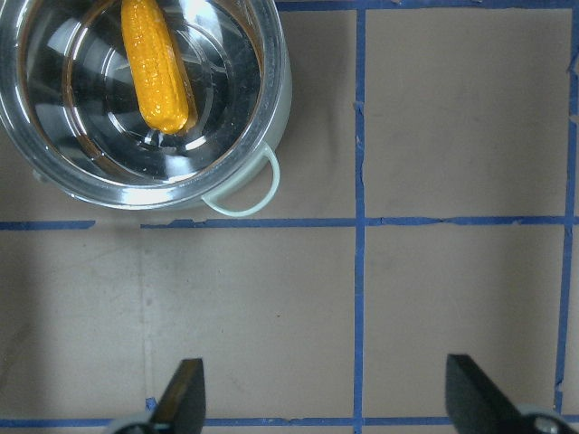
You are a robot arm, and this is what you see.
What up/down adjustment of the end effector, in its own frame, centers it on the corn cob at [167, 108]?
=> 5.3 inches up.
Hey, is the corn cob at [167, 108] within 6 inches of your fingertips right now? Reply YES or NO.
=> NO.
